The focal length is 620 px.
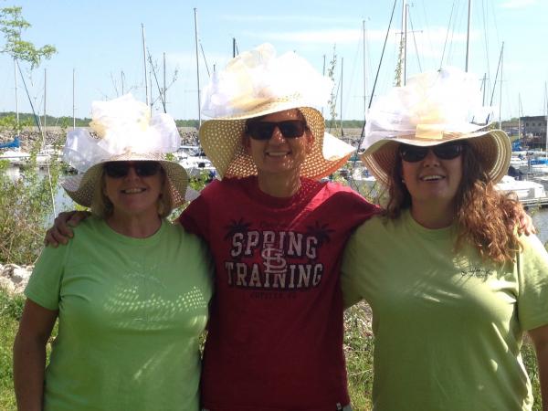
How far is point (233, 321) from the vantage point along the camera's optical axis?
2922 millimetres

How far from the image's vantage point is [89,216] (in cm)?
289

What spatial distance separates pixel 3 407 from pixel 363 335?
9.79 ft

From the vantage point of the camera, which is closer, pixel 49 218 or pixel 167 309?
pixel 167 309

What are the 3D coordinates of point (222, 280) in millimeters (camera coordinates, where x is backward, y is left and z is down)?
(-2965, 247, 361)

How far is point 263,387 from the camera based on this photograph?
284 cm

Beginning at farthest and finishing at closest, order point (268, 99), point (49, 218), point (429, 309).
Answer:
point (49, 218)
point (268, 99)
point (429, 309)

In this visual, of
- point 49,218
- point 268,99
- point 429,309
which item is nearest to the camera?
point 429,309

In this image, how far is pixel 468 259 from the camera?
258 cm

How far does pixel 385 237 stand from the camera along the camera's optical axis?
2805mm

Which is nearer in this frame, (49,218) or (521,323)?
(521,323)

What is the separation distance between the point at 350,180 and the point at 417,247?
3.43 m

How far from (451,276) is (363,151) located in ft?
2.96

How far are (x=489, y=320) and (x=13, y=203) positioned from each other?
8.12 m

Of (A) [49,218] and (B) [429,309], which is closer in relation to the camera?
(B) [429,309]

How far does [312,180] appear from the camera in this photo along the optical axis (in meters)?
3.25

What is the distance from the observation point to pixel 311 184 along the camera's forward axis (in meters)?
3.17

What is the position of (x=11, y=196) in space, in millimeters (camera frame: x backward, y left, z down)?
(-9141, 3880, -128)

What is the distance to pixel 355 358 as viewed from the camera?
17.1 feet

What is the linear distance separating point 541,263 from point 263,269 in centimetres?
120

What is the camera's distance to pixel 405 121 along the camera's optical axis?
2.85 metres

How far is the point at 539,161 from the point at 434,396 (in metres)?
38.0

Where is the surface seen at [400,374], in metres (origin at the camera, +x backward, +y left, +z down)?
(-2.65, -0.54, 0.73)
